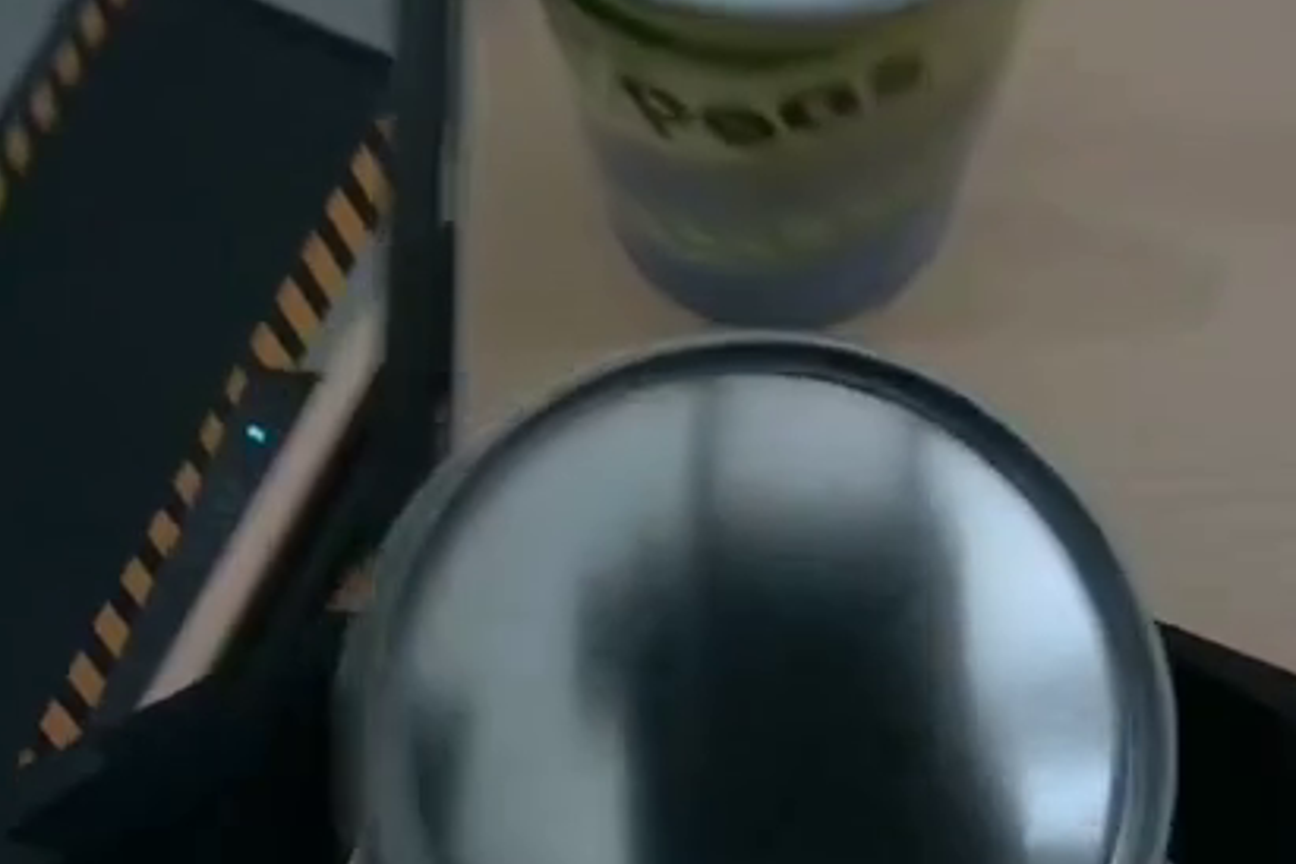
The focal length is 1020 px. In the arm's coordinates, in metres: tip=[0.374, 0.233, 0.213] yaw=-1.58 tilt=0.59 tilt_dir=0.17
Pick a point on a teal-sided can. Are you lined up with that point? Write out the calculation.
Teal-sided can: pixel (783, 42)
Spot straight below the gripper: (775, 672)
Offset right in the image ≈ 0.003 m
Offset up in the image ≈ 0.058 m
Image right, in the arm's axes = (cos(yaw), sin(yaw)) = (cos(-1.58), sin(-1.58)) = (-0.009, -1.000)
Image up, in the arm's axes = (-sin(yaw), cos(yaw)) = (1.000, -0.009)
Move = offset right × image right + offset up × image up = 0.003 × (-0.009, -1.000) + 0.058 × (1.000, -0.009) = (0.058, -0.004) m
Target = tip + move = (0.374, 0.233) + (0.058, -0.004) = (0.432, 0.229) m
Length of the move = √(0.058² + (-0.004)²) = 0.058 m
Lined up (within 0.02 m)? 0.058 ≥ 0.02, so no
